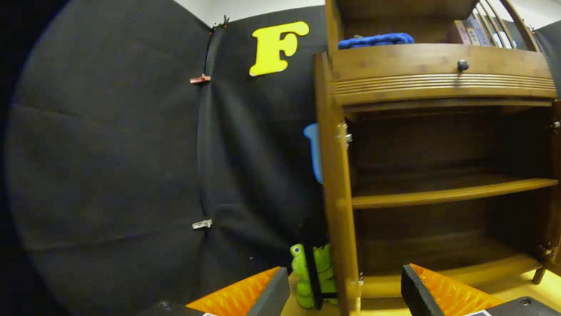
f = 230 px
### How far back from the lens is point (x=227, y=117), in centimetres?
104.0 centimetres, roughly.

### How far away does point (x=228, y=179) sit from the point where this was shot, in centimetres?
It's about 104.8 centimetres away.

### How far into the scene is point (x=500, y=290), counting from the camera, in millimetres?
That's 306 millimetres.

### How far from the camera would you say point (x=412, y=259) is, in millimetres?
That's 615 millimetres.

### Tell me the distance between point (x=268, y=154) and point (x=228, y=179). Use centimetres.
23.9 centimetres or so.

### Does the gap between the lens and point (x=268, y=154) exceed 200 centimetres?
no

